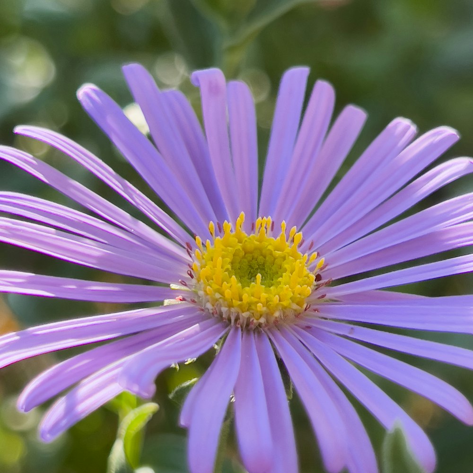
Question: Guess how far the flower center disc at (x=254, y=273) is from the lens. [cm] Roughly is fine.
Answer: It's 11cm away.

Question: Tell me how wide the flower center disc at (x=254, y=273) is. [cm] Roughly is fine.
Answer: Just about 1cm.

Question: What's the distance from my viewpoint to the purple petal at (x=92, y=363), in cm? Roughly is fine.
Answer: 8cm from the camera.

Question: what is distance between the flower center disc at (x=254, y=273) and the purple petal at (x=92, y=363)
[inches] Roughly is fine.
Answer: They're about 1in apart.

